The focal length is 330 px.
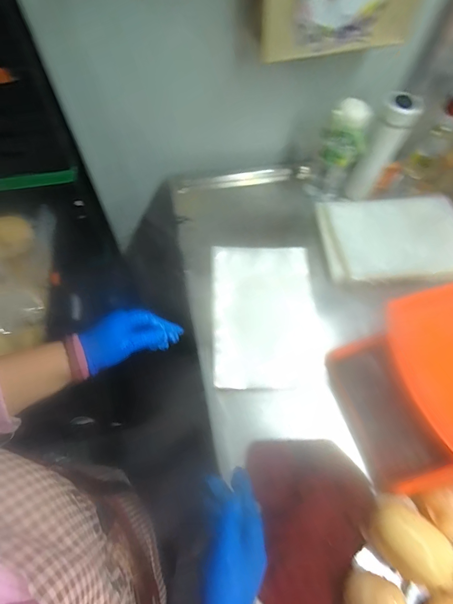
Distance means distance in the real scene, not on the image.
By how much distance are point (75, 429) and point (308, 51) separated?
3.679 feet

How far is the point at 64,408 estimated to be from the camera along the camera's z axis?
3.090ft

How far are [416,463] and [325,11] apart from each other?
0.704 meters

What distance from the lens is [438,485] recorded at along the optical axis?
47.1 cm

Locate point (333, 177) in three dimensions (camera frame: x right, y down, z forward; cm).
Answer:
(25.2, -29.2, 77.7)

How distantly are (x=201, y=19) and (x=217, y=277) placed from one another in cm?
44.9

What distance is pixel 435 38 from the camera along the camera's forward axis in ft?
2.113

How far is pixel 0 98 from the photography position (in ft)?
1.873

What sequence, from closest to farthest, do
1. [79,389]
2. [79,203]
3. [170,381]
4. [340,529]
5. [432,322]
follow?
1. [340,529]
2. [432,322]
3. [79,203]
4. [79,389]
5. [170,381]

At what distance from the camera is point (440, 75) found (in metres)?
0.709

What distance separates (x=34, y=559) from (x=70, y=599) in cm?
3.1

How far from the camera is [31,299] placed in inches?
25.06

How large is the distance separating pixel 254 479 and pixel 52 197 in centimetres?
71.4

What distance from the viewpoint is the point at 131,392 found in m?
1.006

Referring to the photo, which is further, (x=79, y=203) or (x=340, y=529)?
(x=79, y=203)

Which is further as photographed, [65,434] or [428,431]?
[65,434]

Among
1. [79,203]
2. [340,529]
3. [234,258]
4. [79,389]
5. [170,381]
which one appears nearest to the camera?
[340,529]

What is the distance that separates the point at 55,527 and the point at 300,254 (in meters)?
0.601

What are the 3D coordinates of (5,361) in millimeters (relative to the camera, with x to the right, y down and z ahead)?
(-275, 74, 413)

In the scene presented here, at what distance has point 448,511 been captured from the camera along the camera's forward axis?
47.3cm

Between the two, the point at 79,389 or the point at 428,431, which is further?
the point at 79,389

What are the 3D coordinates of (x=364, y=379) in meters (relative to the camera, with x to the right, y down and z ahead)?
(0.229, 0.129, 0.549)

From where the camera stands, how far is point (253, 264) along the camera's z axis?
69.1 centimetres
